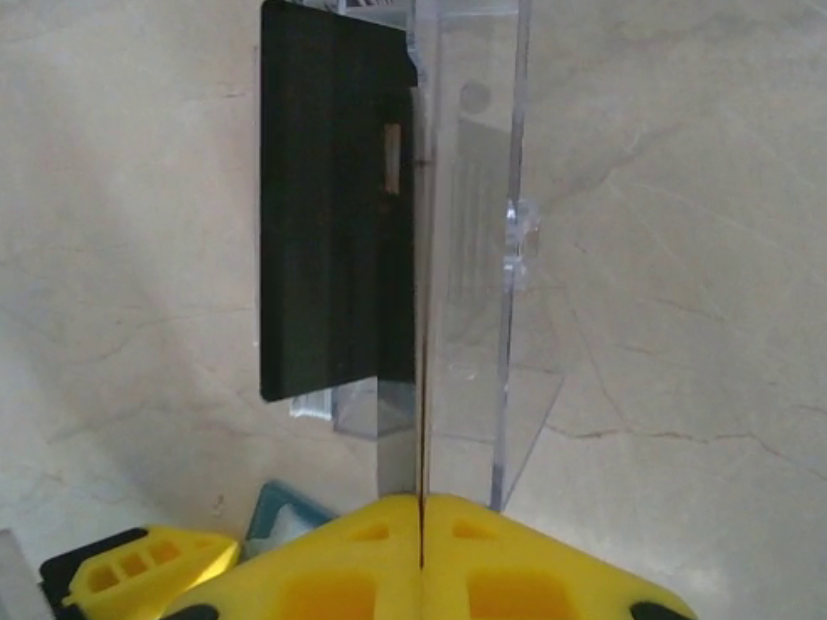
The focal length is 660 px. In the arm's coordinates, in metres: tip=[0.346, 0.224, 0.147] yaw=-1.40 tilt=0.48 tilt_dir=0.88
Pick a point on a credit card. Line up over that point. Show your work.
Credit card: pixel (329, 206)
Where the gripper would land: (550, 351)
Error right in the picture ≈ -0.039 m
Error up in the picture ≈ 0.047 m
Picture right, in the arm's axes = (cos(yaw), sin(yaw)) = (cos(-1.40), sin(-1.40)) = (0.170, -0.985)
Picture up, in the arm's axes = (-sin(yaw), cos(yaw)) = (0.985, 0.170)
Move = error right × picture right + error up × picture up = -0.039 × (0.170, -0.985) + 0.047 × (0.985, 0.170) = (0.040, 0.046) m
Goal = tip + move = (0.346, 0.224) + (0.040, 0.046) = (0.386, 0.270) m
Distance to move = √(0.040² + 0.046²) = 0.061 m
Lined up already (within 0.02 m)? 0.061 ≥ 0.02, so no
